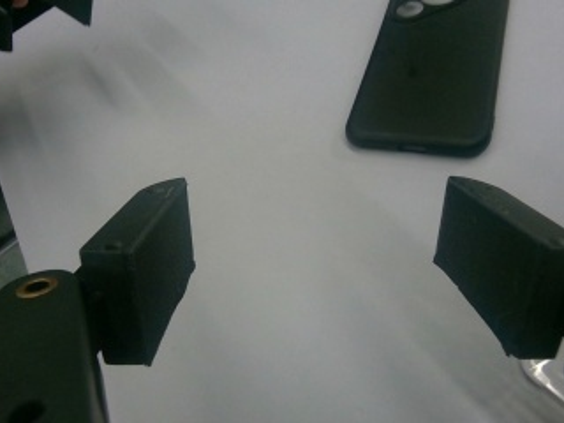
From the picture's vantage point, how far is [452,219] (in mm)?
100

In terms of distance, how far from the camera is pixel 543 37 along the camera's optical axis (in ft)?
0.741

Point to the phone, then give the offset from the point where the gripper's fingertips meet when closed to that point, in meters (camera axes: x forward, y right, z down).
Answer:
[429,80], offset (0.109, 0.075, -0.083)

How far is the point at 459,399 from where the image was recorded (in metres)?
0.145

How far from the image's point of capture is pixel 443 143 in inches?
7.82

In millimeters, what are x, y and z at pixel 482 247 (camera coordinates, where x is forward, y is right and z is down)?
(89, 47, 9)

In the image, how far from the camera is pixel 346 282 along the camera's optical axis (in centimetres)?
18.3

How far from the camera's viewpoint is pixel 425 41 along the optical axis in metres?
0.238

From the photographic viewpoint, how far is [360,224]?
0.197m

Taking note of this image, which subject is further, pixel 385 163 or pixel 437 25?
pixel 437 25

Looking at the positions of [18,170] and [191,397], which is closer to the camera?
[191,397]

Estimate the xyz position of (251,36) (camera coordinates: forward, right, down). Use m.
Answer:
(0.316, -0.025, -0.145)

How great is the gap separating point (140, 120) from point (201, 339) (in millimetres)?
187

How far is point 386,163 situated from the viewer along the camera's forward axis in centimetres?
21.2

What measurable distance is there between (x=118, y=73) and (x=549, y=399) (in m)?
0.376

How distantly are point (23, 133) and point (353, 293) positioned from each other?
0.326 meters

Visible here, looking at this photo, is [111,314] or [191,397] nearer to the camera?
[111,314]

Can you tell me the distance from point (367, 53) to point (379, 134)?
84mm
